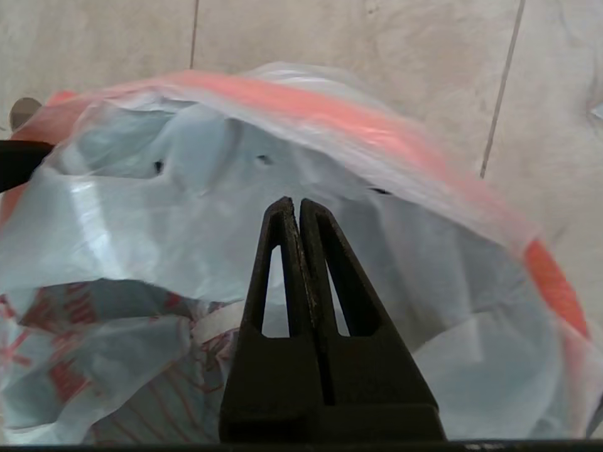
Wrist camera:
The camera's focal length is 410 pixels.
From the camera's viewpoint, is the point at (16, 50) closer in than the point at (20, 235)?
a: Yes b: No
b
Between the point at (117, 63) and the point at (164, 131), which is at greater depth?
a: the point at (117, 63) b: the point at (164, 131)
a
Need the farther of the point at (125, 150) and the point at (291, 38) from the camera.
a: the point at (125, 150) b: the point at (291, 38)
b
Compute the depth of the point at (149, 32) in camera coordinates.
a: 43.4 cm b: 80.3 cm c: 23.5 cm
a
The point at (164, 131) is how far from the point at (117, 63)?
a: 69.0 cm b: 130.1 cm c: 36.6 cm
c
